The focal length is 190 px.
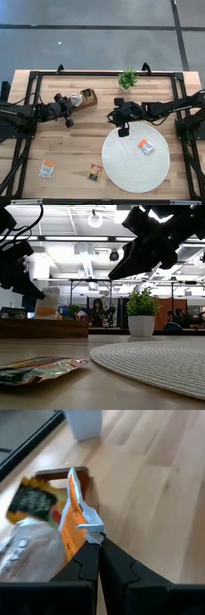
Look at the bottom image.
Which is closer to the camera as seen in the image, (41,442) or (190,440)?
(190,440)

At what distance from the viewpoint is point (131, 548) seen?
21.7 centimetres

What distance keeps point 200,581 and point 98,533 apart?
139 millimetres

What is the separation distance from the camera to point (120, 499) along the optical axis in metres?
0.266

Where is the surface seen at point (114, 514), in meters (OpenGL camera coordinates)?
(0.016, -0.003, -0.252)

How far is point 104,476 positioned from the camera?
0.303 meters

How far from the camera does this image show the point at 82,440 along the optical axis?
0.379 meters

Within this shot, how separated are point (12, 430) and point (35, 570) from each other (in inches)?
118.47

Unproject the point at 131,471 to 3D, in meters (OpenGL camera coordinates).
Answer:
(0.045, 0.065, -0.300)

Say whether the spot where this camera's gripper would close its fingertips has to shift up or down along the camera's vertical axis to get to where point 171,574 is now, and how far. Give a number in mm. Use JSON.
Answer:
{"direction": "down", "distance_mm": 43}

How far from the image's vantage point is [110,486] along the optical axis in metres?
0.286

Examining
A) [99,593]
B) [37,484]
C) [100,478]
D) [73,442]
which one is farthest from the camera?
[73,442]

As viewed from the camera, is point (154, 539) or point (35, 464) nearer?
point (154, 539)

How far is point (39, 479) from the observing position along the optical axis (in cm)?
22.3

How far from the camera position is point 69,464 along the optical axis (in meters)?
0.336

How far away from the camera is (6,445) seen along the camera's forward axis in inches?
91.47

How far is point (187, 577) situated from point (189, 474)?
0.154m

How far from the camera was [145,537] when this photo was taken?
0.734ft

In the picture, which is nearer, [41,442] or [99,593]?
[99,593]

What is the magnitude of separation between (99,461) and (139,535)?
0.538 feet

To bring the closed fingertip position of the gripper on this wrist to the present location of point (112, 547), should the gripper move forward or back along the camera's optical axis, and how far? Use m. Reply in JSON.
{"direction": "back", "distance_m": 0.021}

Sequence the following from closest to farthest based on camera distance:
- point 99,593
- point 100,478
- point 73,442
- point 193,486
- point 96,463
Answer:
point 99,593
point 193,486
point 100,478
point 96,463
point 73,442

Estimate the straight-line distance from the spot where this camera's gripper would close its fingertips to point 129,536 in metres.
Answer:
0.122

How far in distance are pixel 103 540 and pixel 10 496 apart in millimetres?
264

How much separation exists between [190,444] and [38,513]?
27.5 centimetres

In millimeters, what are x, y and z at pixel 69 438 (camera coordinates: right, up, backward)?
(-72, 161, -396)

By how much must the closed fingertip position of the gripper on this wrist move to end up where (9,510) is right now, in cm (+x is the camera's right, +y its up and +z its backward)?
(-9.9, 2.2, -8.1)
